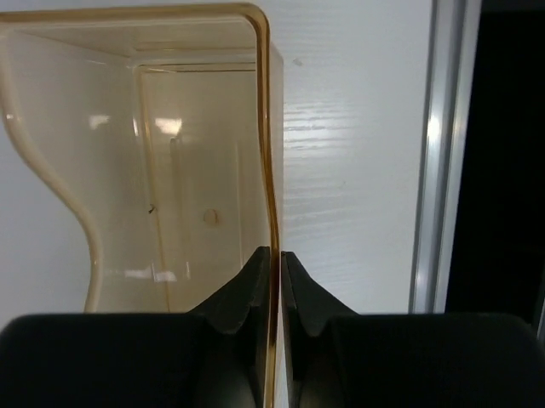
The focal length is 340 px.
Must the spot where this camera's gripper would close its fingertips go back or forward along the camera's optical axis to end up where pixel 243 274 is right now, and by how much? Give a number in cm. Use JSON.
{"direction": "back", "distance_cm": 4.2}

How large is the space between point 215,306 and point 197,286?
0.112 meters

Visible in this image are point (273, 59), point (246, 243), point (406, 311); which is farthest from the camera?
point (406, 311)

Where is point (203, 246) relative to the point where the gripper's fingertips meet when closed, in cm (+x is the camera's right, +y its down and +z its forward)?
(-3.8, -0.1, 3.2)

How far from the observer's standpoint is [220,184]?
0.172 meters

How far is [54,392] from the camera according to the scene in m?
0.029

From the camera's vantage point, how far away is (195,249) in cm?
18.1

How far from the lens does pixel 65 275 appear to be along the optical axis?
7.06 inches

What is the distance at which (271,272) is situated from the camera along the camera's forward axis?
126 mm

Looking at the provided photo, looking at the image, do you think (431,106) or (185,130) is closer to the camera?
(185,130)

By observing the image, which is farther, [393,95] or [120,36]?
[393,95]

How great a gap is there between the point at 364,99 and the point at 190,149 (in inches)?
3.72

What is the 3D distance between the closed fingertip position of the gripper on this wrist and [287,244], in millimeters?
47

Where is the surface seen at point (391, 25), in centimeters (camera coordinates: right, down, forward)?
(5.7, -9.3, 16.9)

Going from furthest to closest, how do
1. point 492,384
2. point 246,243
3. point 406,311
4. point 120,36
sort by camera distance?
point 406,311
point 246,243
point 120,36
point 492,384

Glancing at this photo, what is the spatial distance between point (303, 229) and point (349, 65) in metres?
0.092

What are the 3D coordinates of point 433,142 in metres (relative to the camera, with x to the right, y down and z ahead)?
(0.090, -0.038, 0.194)

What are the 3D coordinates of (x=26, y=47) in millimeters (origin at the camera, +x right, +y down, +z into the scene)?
(-104, -66, 136)

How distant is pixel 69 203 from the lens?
16.0 centimetres

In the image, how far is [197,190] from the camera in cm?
17.2

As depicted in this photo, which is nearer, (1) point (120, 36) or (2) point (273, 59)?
(1) point (120, 36)

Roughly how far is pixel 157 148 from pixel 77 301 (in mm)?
99

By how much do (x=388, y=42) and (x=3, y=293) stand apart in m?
0.242

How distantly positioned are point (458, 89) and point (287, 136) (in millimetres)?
102

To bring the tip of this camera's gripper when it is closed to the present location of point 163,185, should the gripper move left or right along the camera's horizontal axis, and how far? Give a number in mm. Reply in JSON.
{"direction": "left", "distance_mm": 56}

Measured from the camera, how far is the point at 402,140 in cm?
18.9

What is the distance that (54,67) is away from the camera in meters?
0.141
